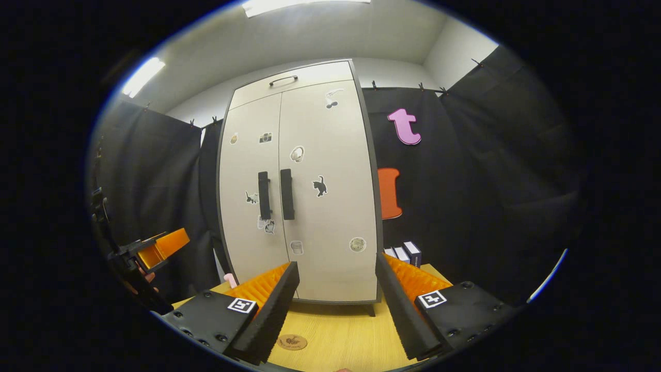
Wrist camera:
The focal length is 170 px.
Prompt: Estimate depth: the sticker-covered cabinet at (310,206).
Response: ~42.7 centimeters

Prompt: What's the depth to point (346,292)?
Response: ~40.4 centimeters

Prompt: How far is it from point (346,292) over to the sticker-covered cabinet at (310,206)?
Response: ~31.8 centimeters

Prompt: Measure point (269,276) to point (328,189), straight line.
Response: ~32.6 centimeters

